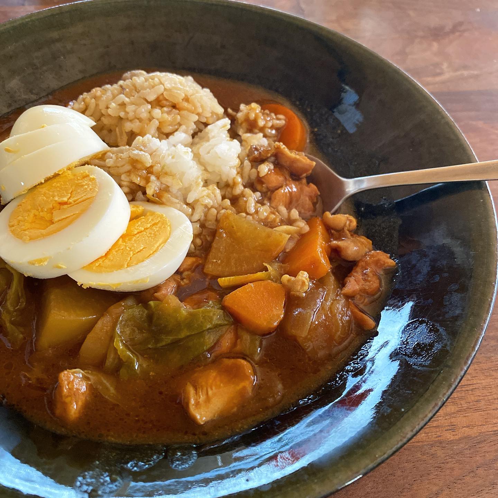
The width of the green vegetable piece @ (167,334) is 2.6 centimeters.
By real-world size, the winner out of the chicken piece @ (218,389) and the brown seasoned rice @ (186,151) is the brown seasoned rice.
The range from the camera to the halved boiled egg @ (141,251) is 22.2 centimeters.
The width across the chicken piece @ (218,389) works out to 2.0 centimeters.
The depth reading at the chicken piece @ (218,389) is 20.7 centimeters.
